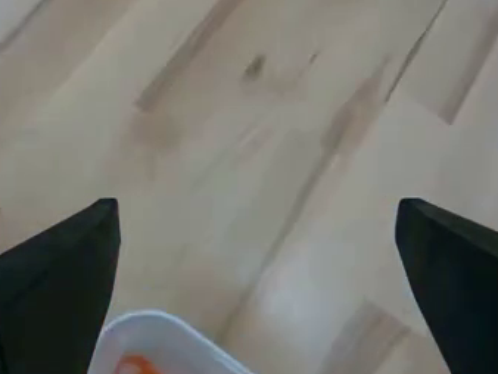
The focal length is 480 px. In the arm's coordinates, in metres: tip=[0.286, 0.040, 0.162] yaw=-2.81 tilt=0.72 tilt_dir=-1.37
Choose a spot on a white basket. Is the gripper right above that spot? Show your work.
White basket: pixel (176, 352)
Going straight down, the gripper lands at: (203, 276)
Gap right in the image: about -0.015 m
Gap up in the image: about -0.039 m
Image right, in the arm's axes = (cos(yaw), sin(yaw)) = (cos(-2.81), sin(-2.81)) = (-0.946, -0.326)
Image up, in the arm's axes = (-sin(yaw), cos(yaw)) = (0.326, -0.946)
Move = gap right * image right + gap up * image up = -0.015 * (-0.946, -0.326) + (-0.039) * (0.326, -0.946) = (0.001, 0.042) m
Target = tip + move = (0.286, 0.040) + (0.001, 0.042) = (0.287, 0.082) m
Length of the move = sqrt(0.001^2 + 0.042^2) = 0.042 m
Lined up (within 0.02 m)? 0.042 >= 0.02, so no
